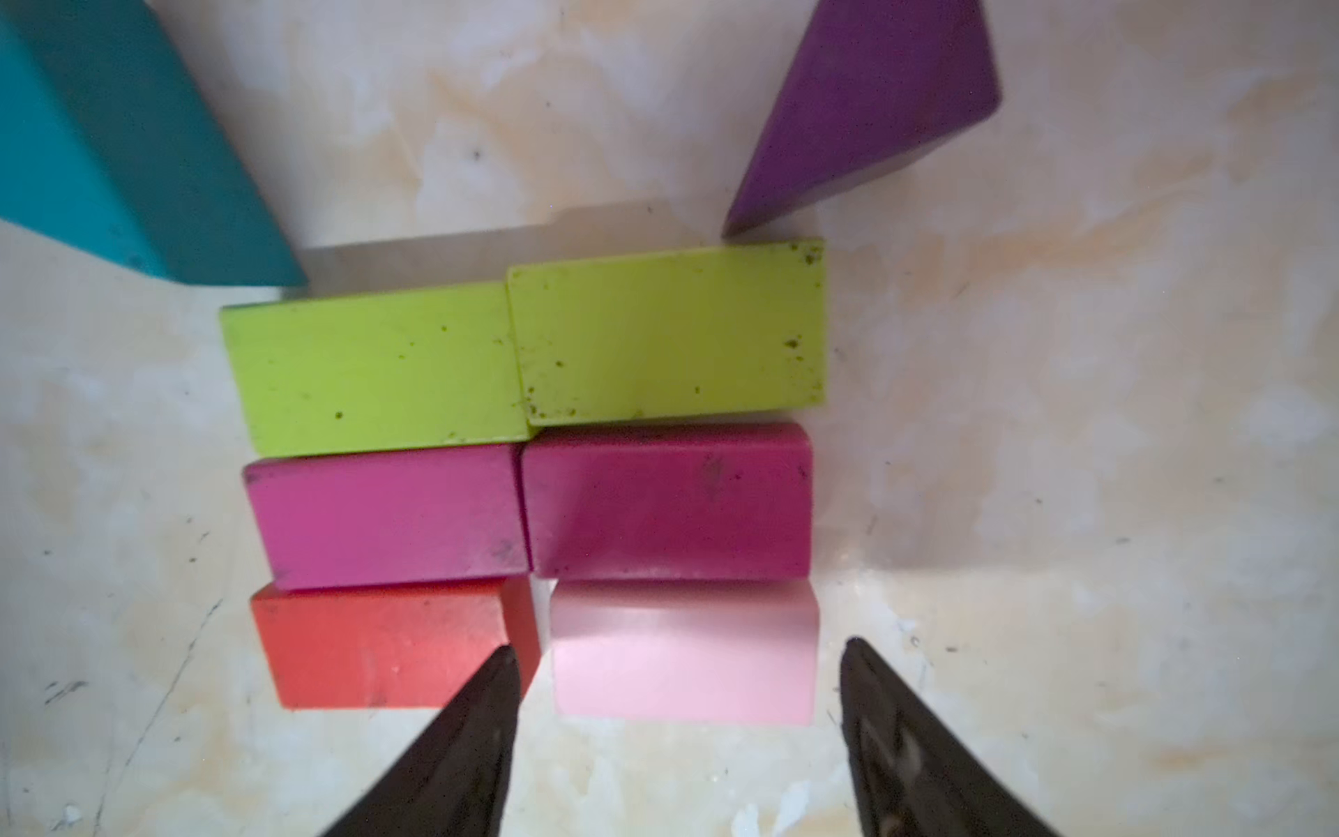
Input: Splitting the photo down the middle, which half would be wrong to throw away if the rectangular red block @ (383, 646) is needed, right or left? Answer in JSON.
Output: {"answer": "left"}
Input: The rectangular red block @ (383, 646) would end up on which side, right or left, if the picture were turned through 180°? Answer in JSON.
Output: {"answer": "right"}
